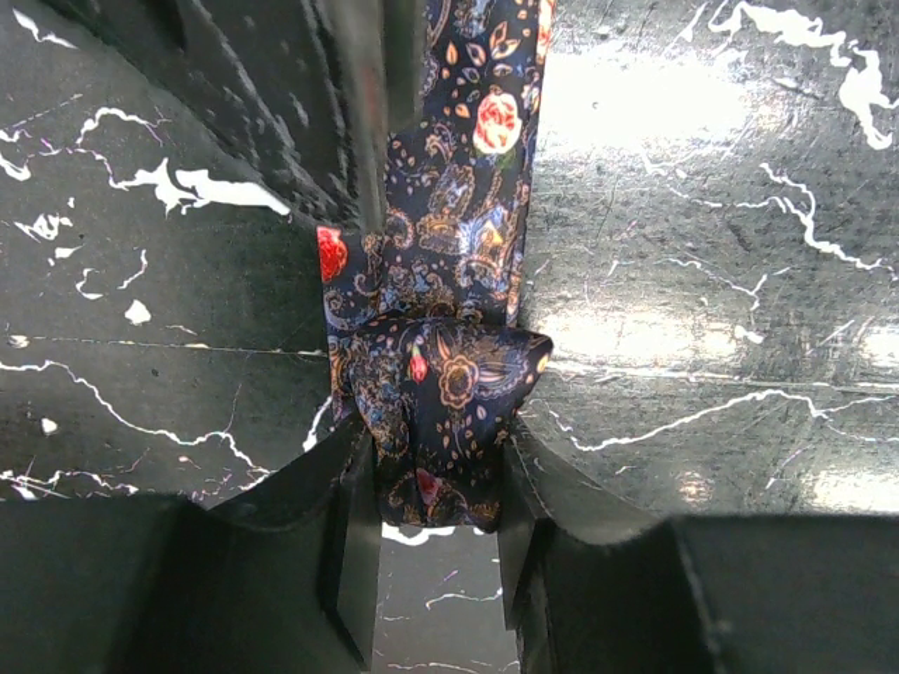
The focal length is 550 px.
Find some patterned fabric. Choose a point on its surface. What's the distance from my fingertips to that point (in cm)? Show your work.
Where the fingertips would meet: at (444, 413), depth ≈ 14.9 cm
Patterned fabric: at (431, 361), depth ≈ 11.6 cm
Forward = object depth - fingertip depth = 11.6 - 14.9 = -3.3 cm
Right of the fingertips ≈ -0.2 cm
Down from the fingertips ≈ -1.5 cm
Straight-line distance = sqrt(forward^2 + right^2 + down^2) = sqrt((-3.3)^2 + (-0.2)^2 + (-1.5)^2) = 3.6 cm
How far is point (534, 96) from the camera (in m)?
0.118
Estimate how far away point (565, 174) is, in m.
0.134
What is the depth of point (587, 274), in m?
0.143
